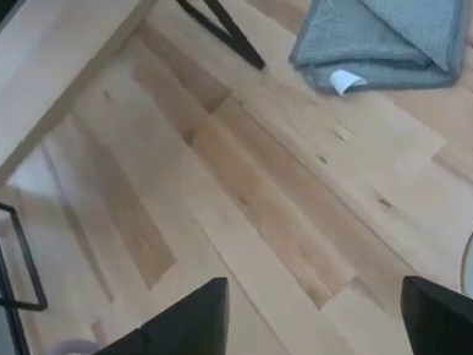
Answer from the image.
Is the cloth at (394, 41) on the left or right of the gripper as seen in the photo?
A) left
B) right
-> B)
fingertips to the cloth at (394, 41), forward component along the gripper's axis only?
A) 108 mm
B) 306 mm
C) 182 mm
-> B)
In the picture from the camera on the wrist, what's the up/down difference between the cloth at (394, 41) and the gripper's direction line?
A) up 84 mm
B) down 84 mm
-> A)
